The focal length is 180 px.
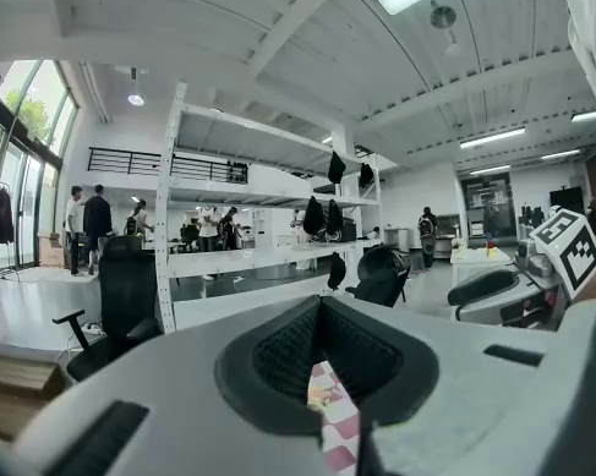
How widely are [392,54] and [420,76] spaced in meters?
0.540

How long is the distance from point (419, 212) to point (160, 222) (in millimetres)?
5503

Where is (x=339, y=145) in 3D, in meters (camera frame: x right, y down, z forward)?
(0.563, -1.271, 2.270)

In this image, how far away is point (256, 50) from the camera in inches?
45.98

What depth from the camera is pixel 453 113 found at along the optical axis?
1.894 metres

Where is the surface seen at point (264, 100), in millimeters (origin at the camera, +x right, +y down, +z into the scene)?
(-392, -1468, 1659)

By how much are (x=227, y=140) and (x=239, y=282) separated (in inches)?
105.20

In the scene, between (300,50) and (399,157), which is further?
(399,157)

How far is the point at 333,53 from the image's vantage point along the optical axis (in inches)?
47.61

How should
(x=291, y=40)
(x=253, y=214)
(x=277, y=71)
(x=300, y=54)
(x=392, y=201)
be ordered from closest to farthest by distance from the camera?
(x=291, y=40) < (x=300, y=54) < (x=277, y=71) < (x=392, y=201) < (x=253, y=214)

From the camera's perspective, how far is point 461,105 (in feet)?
5.494

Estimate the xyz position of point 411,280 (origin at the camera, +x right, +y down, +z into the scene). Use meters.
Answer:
(2.197, 0.907, 3.245)

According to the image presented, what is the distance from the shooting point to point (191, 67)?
1.086m

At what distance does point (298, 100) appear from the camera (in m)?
1.743

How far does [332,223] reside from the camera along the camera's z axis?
135.6 centimetres

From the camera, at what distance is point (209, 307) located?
1231mm

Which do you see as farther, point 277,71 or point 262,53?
point 277,71

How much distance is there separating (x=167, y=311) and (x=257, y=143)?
1.188 m

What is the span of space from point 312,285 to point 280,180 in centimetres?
413.6

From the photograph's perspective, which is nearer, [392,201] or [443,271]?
[443,271]

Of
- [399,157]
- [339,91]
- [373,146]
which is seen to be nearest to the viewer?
[339,91]

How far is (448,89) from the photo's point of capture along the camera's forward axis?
1.366 metres

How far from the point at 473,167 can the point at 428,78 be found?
13.368ft
